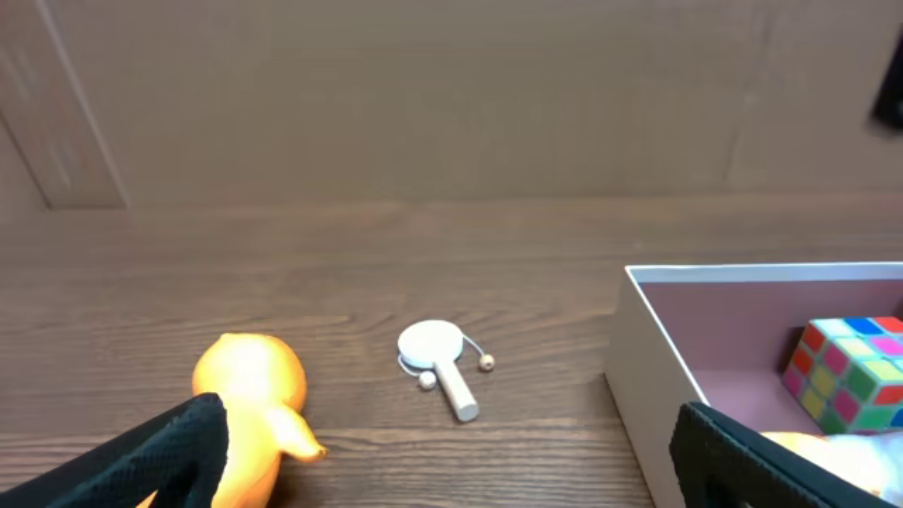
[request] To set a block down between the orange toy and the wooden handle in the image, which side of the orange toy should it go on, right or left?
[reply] Right
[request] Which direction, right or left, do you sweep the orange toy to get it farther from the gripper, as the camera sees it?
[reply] Left
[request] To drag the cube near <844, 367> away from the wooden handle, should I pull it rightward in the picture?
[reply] Yes
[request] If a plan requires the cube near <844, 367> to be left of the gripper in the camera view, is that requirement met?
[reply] No
